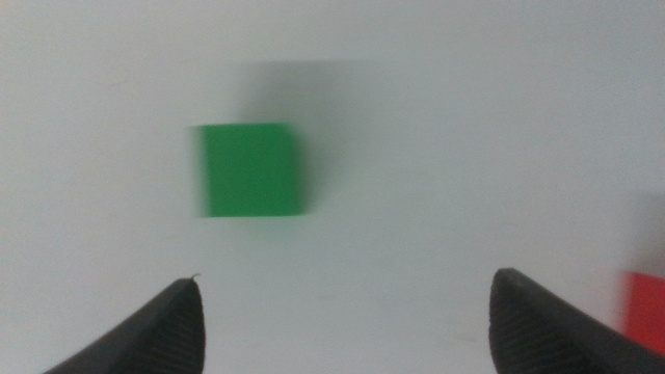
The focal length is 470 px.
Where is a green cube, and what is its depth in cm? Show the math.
Location: (251, 169)
Edge pixels: (252, 124), (255, 216)
Apparent span = sqrt((255 - 252)^2 + (216 - 124)^2) = 92 px
Real span ≈ 4.7 cm
Depth = focal length * real span / apparent span = 470 * 4.7 / 92 = 24.0 cm
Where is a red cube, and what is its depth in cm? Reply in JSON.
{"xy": [643, 311], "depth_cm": 26.1}
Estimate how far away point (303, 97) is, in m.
0.29
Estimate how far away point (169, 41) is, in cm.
30.2
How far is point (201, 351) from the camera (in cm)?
11.3
